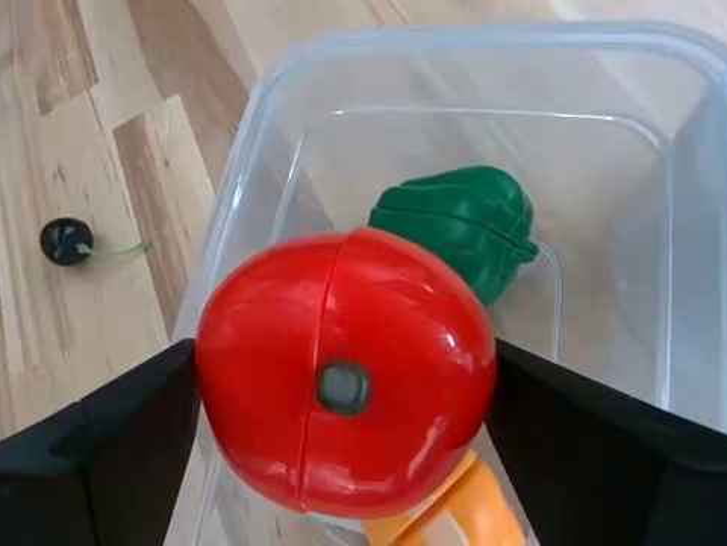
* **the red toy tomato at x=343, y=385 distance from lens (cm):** 8.0
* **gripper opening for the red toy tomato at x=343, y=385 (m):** 0.054
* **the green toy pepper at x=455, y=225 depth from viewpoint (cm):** 15.7
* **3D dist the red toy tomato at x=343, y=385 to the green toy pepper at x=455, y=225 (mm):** 94
